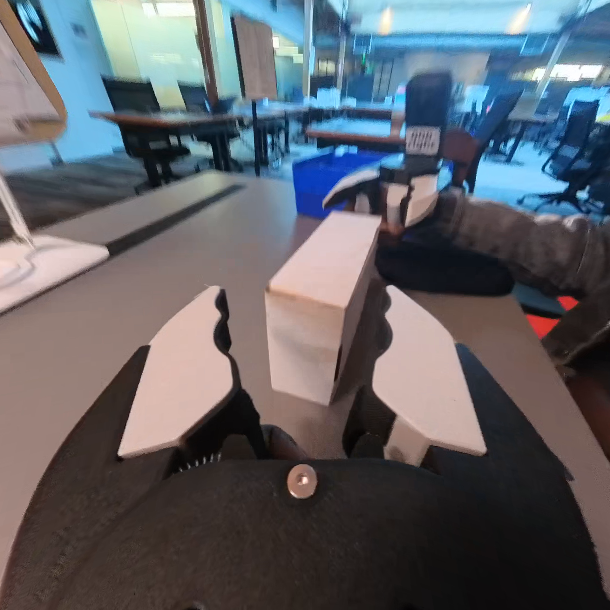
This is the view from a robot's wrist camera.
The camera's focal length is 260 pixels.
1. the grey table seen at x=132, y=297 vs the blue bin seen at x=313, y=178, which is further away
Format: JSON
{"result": "blue bin"}
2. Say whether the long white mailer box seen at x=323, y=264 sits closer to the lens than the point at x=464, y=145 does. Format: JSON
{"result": true}
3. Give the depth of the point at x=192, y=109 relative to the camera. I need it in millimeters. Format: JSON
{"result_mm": 2544}
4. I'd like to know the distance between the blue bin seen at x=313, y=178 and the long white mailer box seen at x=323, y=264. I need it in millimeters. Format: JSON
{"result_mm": 370}
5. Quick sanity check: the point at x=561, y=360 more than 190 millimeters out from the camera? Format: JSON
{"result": true}
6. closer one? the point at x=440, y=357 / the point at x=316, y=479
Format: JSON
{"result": "point at x=316, y=479"}
